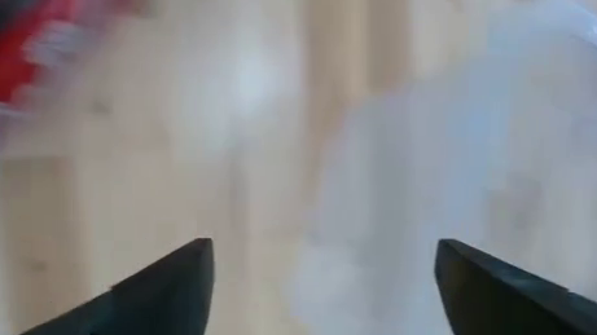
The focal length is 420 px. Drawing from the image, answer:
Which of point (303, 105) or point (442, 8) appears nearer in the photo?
point (303, 105)

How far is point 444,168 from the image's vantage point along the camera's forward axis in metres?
0.319

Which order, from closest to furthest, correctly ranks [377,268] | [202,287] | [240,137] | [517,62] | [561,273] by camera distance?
[202,287] < [240,137] < [377,268] < [517,62] < [561,273]

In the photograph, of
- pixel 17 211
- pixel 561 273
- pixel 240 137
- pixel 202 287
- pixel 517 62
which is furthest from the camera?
pixel 561 273

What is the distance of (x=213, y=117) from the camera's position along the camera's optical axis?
0.252 meters

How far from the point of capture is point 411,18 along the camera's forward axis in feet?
0.988

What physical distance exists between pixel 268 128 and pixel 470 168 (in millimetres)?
167

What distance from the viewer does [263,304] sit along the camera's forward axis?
0.886 ft

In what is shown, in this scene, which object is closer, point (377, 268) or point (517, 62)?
point (377, 268)

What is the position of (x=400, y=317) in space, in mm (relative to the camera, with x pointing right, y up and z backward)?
(77, -113, -312)

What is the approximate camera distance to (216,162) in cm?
25.4

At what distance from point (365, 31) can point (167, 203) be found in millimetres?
172

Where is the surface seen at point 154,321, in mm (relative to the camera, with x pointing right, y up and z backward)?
(-24, -26, -68)

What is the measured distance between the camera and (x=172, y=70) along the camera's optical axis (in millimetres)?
242

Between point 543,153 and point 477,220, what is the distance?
87mm

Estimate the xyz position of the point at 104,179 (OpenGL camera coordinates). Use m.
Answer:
(-0.109, -0.007, -0.230)

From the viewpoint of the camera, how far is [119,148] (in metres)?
0.233

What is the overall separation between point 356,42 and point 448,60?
7.7 cm

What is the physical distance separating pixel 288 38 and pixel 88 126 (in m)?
0.130

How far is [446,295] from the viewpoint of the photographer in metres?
0.101

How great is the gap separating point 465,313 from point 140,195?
0.641 ft

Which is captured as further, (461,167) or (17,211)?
(461,167)

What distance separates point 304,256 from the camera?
0.279 meters
